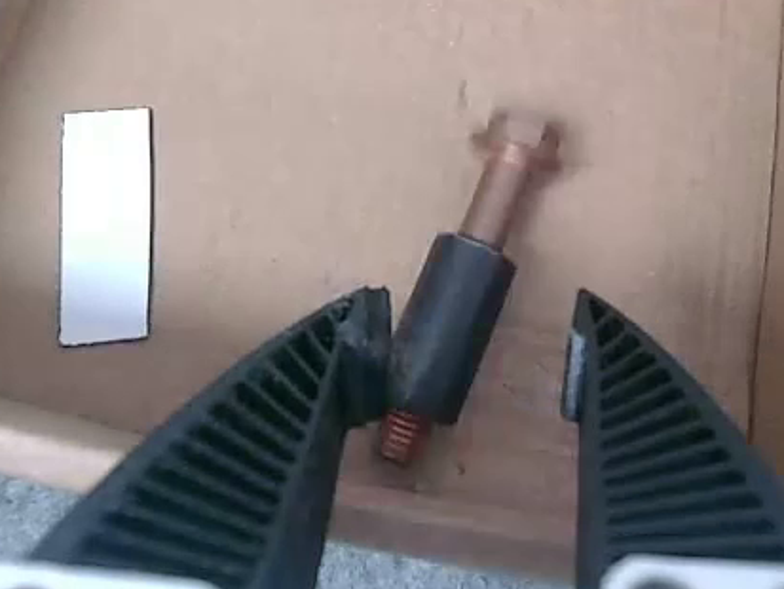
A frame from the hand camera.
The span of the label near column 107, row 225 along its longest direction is 5.0 centimeters.
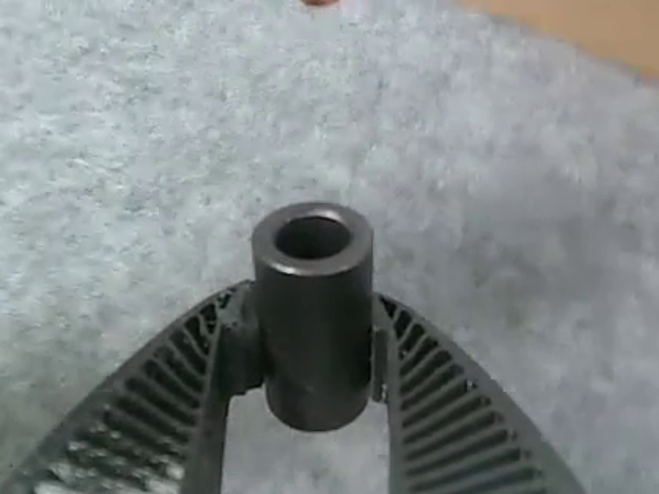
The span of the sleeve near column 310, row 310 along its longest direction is 4.2 centimeters.
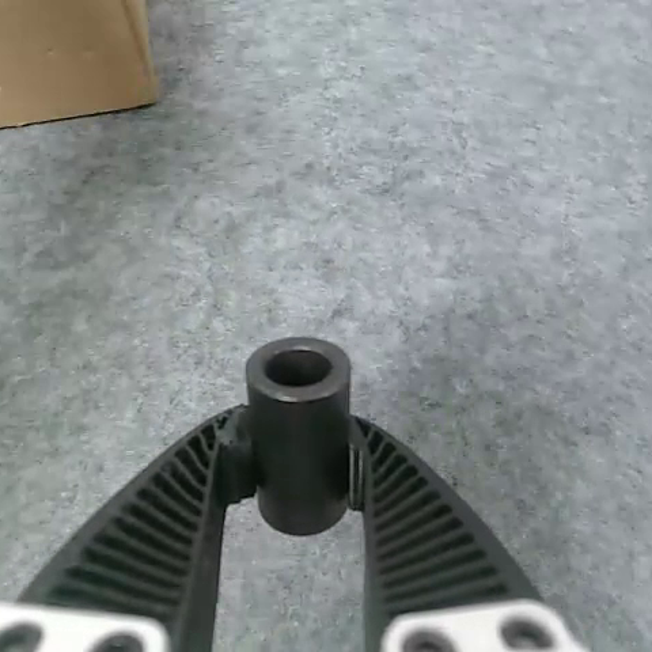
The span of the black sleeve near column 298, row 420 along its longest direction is 4.2 centimeters.
